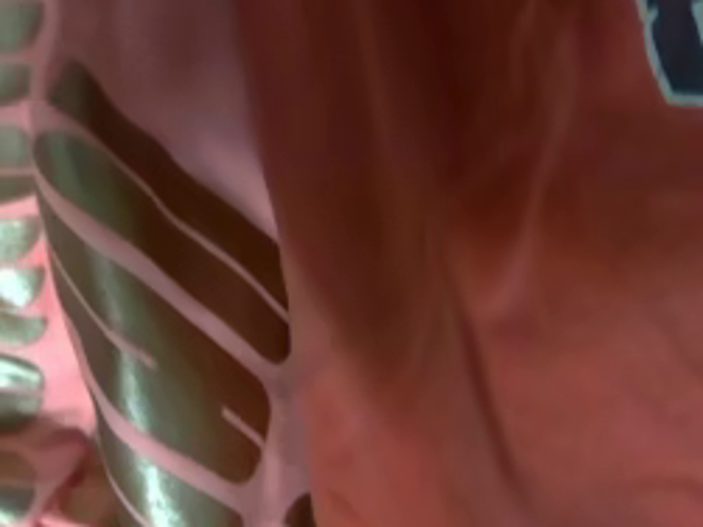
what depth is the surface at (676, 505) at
About 6.3 in.
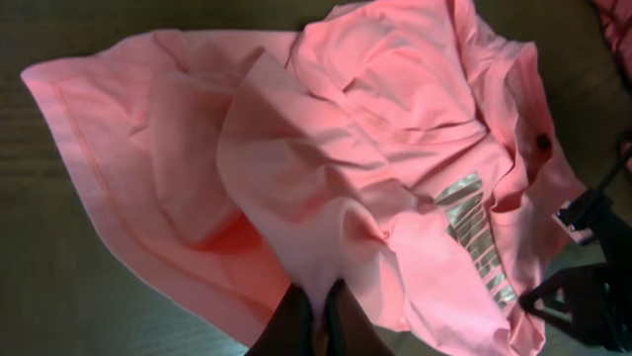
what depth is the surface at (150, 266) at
About 10.3 in.
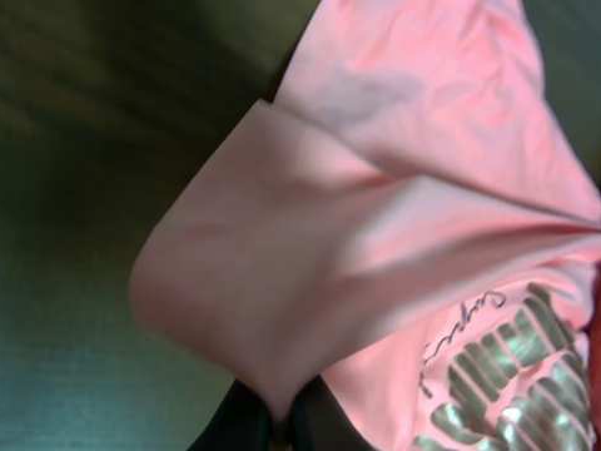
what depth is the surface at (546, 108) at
About 13.5 in.
